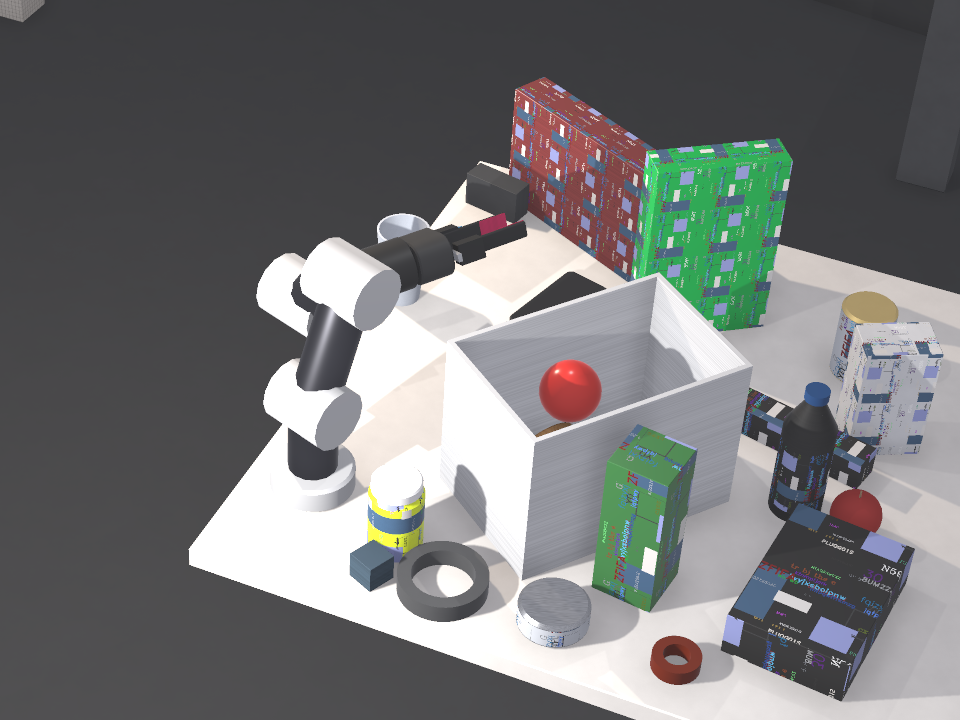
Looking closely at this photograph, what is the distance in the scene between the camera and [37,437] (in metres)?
3.778

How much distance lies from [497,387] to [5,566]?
1330 millimetres

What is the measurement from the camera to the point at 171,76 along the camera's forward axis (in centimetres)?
472.5

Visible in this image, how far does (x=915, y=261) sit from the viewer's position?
433.2 centimetres

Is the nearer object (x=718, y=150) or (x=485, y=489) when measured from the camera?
(x=485, y=489)

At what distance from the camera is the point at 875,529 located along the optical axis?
99.06 inches

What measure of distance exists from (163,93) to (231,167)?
1.081ft

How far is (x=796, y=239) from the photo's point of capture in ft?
14.335

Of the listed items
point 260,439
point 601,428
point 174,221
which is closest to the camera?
point 601,428

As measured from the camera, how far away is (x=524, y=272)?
2919 millimetres

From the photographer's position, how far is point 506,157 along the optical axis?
4546 millimetres

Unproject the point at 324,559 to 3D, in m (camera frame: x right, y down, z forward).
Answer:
(-0.184, 0.237, 2.469)

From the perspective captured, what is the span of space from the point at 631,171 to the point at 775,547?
618 mm

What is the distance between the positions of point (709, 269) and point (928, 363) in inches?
13.35

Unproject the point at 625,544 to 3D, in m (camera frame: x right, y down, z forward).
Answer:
(0.167, 0.211, 2.385)

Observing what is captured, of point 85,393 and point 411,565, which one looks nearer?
point 411,565

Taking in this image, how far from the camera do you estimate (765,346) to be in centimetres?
282.1
